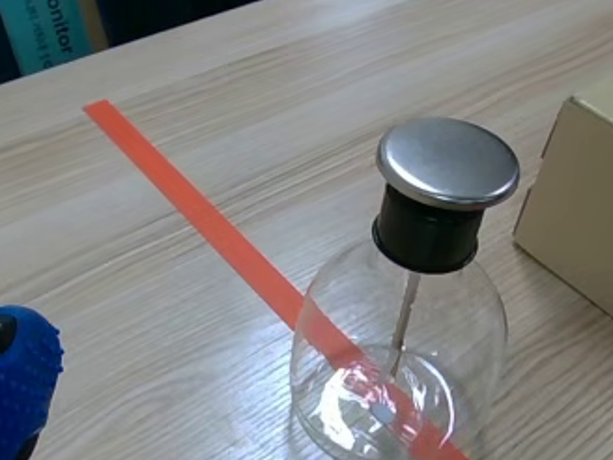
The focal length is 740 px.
Input: From this vantage point, how far off is point (432,223)? Roughly is fine.
Output: 26 centimetres
Input: how far is it point (333,163) to point (350,242)
Roughly is fine.
Output: 7 centimetres
Input: Using depth, how far is point (413,388) from point (243,432)? Roughly is fine.
Output: 9 centimetres
Input: Need depth of point (193,19) from the camera. Roughly is fine.
Output: 70 centimetres
Input: Point (333,163): less than 100 centimetres from camera?
Output: Yes
Input: Of point (350,242) and point (243,432), which lies nearer to the camera?
Output: Point (243,432)
